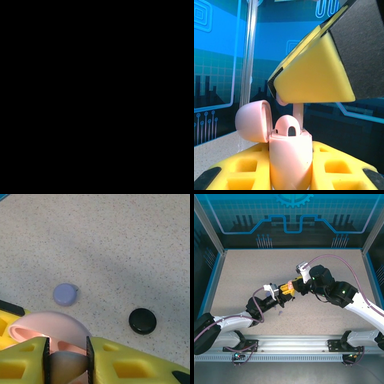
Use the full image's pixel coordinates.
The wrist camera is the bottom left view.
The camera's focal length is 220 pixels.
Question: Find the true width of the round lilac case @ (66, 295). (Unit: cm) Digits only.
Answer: 5

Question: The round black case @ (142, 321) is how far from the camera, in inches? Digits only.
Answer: 16

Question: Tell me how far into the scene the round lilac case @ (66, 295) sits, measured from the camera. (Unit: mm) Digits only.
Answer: 457

